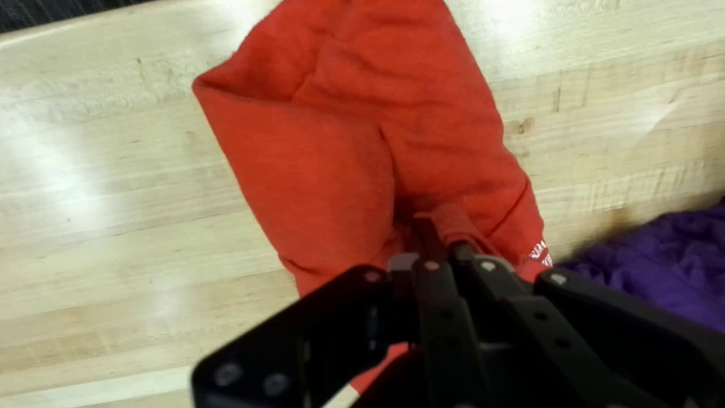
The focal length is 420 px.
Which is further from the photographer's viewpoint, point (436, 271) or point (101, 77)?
point (101, 77)

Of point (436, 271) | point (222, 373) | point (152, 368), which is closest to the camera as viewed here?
point (222, 373)

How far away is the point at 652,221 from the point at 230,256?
0.299m

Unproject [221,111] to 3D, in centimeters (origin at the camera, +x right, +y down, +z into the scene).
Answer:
(-6.5, -4.3, 19.1)

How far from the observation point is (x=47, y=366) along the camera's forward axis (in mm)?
337

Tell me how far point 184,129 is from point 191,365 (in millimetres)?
205

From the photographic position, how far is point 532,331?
90mm

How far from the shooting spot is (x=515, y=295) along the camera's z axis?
0.107 m

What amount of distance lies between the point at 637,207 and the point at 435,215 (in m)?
0.201

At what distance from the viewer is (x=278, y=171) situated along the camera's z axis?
0.635 ft

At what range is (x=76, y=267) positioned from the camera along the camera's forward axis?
29.4cm

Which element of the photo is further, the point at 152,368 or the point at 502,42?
the point at 152,368

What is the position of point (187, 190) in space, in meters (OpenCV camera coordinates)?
(-0.113, -0.009, 0.269)

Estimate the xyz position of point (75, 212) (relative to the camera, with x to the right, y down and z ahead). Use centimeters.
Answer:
(-18.9, 0.5, 27.3)

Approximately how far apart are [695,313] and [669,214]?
0.068m

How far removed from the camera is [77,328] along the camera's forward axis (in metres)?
0.321

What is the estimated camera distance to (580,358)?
3.19 inches

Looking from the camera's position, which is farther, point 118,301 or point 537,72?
point 118,301

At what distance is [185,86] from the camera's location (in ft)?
0.780

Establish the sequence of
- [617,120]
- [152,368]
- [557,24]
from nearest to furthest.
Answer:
[557,24] < [617,120] < [152,368]

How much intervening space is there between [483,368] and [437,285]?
0.037 m

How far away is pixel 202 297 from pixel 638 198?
319 millimetres

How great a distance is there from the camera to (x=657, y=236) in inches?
11.03
